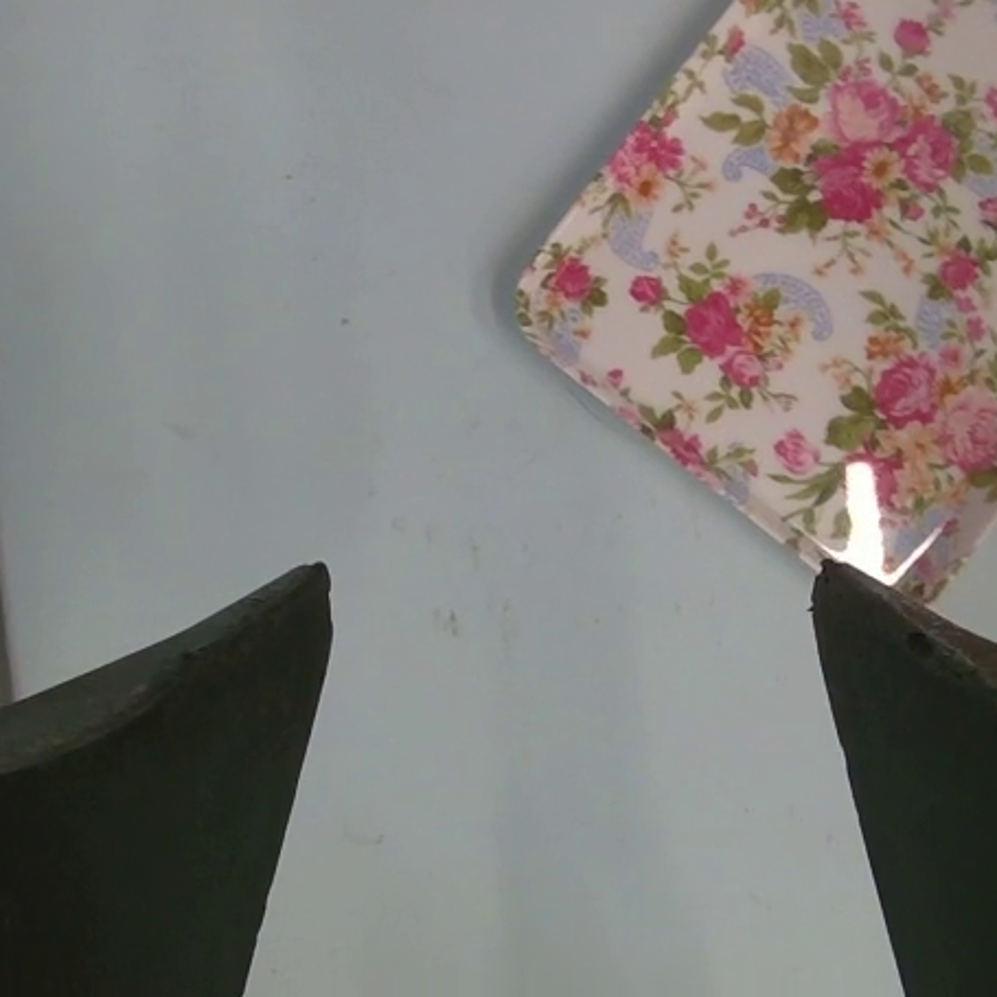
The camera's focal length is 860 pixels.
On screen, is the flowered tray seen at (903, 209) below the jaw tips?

no

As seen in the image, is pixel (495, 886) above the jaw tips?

no

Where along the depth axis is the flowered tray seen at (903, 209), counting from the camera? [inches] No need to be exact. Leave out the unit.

14

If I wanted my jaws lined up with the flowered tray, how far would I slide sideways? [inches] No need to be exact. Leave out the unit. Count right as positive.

5

